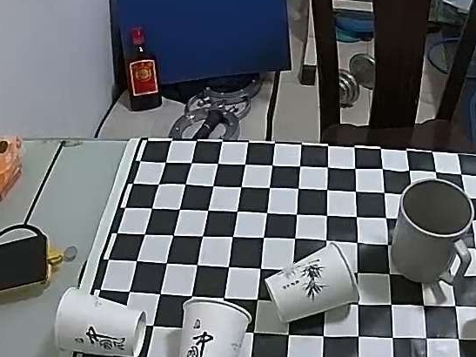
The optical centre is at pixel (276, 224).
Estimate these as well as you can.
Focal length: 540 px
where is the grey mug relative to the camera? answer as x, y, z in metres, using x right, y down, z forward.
[0.163, 0.022, 0.572]
